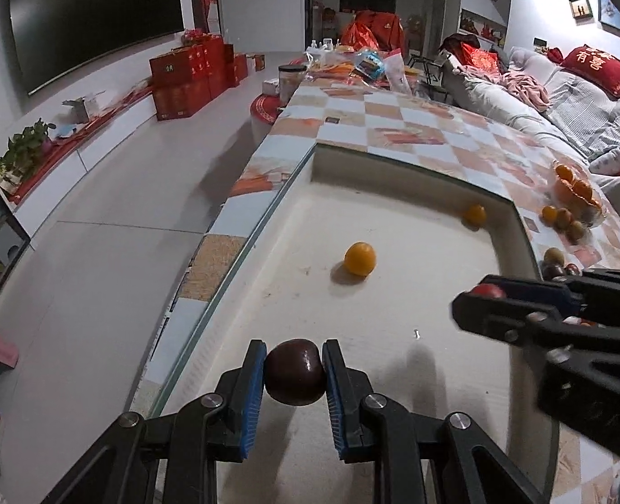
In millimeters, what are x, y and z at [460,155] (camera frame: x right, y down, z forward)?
(219, -145, 348)

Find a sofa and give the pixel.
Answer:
[576,104]

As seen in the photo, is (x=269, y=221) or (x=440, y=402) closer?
(x=440, y=402)

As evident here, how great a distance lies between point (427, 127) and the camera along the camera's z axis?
1.322ft

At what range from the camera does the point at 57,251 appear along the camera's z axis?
0.928 meters

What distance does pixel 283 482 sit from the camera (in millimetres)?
102

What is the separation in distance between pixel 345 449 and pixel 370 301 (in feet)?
0.397

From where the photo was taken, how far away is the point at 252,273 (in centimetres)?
17.8

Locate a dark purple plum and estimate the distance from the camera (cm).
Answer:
(294, 378), 9.9 cm

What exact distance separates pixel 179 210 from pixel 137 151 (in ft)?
2.743

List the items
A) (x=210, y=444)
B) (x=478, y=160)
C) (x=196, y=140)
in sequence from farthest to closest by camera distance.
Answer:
(x=196, y=140) → (x=478, y=160) → (x=210, y=444)

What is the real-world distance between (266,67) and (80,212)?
307.2 cm

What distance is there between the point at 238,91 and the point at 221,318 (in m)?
2.712

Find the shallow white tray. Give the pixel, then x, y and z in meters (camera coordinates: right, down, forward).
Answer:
[405,167], at (0.091, -0.082, 0.247)

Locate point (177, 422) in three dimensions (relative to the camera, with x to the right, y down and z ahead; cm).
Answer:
(-3.7, 4.7, 6.0)

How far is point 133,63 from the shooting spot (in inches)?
61.48

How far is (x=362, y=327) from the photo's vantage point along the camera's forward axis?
0.164 meters

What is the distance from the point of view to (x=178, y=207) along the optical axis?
3.686ft

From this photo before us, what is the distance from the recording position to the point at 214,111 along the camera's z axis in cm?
189.2

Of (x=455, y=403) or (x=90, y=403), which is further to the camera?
(x=90, y=403)
